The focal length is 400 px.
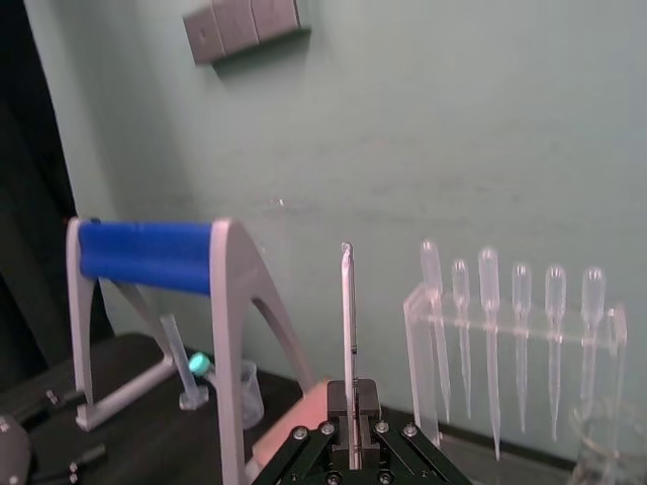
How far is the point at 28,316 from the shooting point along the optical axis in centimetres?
83.1

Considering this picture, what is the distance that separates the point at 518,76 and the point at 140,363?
73.7 cm

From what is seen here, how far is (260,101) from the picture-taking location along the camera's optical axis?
767mm

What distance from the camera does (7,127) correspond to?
78.9 cm

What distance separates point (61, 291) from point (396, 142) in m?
0.764

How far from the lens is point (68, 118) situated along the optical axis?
1.186m

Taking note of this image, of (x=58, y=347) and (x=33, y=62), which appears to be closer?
(x=58, y=347)

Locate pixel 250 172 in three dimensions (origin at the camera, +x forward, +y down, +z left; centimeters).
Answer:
(84.7, -16.3, 16.4)

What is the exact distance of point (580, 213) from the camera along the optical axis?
0.531 meters

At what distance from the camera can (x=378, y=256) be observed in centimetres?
73.8

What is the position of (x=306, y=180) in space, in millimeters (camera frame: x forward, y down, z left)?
(771, -133, 40)

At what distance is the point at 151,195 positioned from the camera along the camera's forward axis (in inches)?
42.85

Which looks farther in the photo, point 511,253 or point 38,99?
point 38,99

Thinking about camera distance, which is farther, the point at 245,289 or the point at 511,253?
the point at 511,253

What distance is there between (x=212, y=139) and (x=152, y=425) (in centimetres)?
59.1

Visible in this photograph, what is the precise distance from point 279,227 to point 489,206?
434mm

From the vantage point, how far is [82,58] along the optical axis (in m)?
1.038
